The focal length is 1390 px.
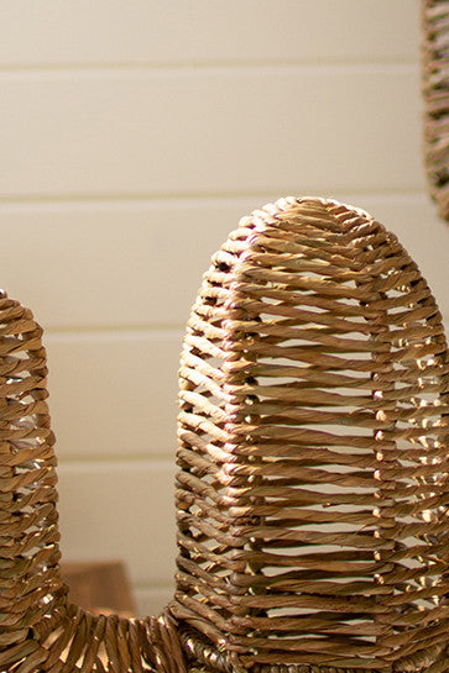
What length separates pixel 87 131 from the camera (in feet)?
5.64

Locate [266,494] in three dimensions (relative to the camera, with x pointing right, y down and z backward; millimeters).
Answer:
(16, 59, -526)

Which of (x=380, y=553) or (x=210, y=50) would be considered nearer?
(x=380, y=553)

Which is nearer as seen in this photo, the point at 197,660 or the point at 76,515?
the point at 197,660

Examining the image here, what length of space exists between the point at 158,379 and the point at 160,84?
37cm

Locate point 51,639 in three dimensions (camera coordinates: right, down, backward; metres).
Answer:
(-0.07, 0.12, -0.55)

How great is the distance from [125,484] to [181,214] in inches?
13.8

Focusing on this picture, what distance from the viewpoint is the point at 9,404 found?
527 mm

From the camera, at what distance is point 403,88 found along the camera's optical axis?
1.76 meters

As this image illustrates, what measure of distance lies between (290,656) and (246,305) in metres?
0.13

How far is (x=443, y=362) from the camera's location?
1.84 ft

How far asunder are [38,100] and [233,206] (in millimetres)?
278

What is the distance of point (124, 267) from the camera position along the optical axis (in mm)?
1743

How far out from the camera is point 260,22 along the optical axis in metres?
1.73

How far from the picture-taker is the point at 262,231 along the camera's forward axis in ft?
1.78

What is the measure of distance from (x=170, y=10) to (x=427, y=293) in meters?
1.23

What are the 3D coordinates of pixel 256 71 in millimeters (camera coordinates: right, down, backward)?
(41, -335, -1732)

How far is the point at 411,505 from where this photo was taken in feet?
1.78

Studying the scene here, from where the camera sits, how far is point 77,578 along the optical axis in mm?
1614

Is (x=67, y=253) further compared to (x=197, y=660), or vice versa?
(x=67, y=253)

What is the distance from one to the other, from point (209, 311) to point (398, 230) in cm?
126
